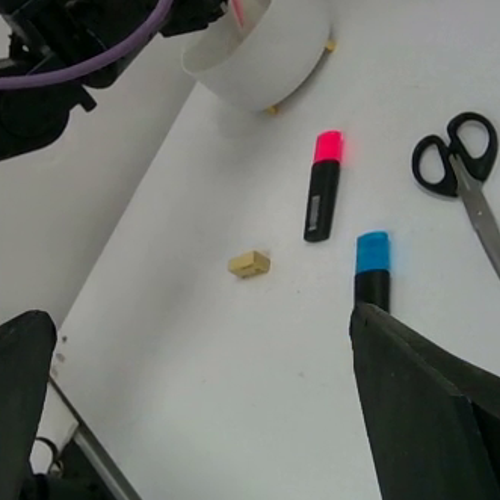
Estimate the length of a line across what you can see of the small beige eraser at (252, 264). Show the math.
Actual size ≈ 3.7 cm
Edges: (228, 264), (269, 264)
Size in the image = 269 - 228 = 41 px
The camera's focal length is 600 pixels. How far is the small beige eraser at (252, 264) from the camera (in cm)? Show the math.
Distance = focal length · actual size / size in the image = 600 · 3.7 / 41 = 54.1 cm
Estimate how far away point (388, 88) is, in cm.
52.4
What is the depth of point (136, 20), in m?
0.411
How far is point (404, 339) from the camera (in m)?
0.115
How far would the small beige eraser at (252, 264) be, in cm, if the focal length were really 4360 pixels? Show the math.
Distance = focal length · actual size / size in the image = 4360 · 3.7 / 41 = 393.5 cm
